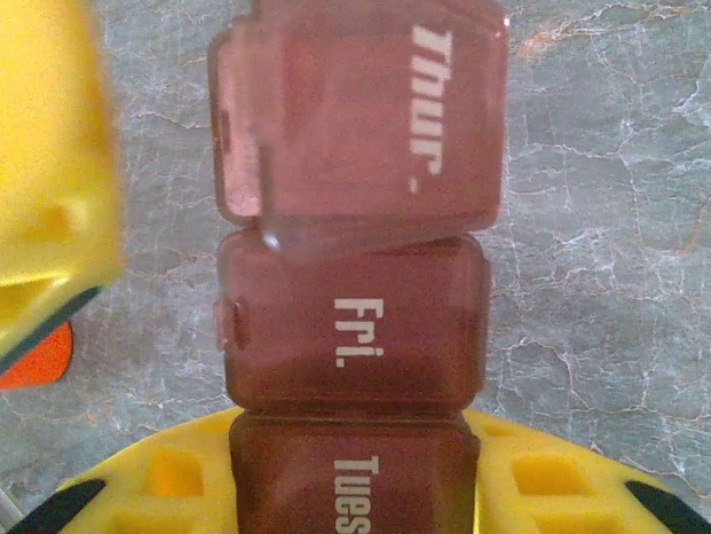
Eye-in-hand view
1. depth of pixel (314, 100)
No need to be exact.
6 cm
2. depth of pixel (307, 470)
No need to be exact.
7 cm
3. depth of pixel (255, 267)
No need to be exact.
7 cm
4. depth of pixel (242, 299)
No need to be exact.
7 cm
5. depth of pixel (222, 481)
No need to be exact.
6 cm
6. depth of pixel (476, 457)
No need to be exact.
7 cm
